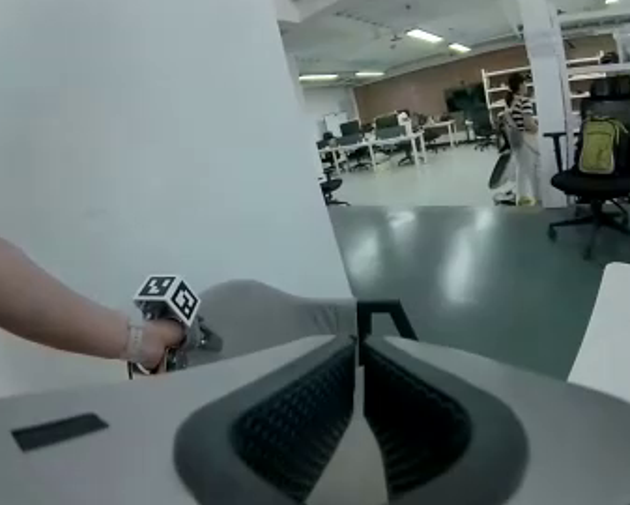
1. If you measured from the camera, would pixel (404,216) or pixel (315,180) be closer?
The closer one is pixel (315,180).
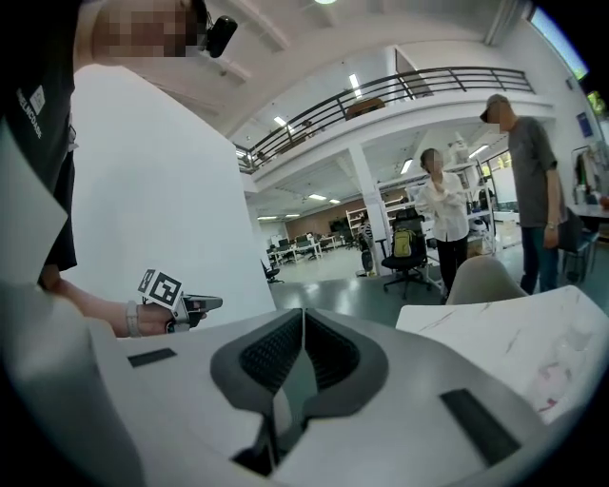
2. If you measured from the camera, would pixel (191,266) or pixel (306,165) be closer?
The closer one is pixel (191,266).
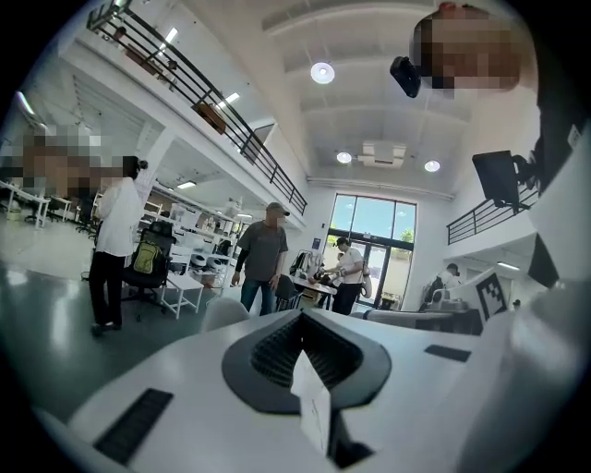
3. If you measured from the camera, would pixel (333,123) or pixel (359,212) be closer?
The closer one is pixel (333,123).
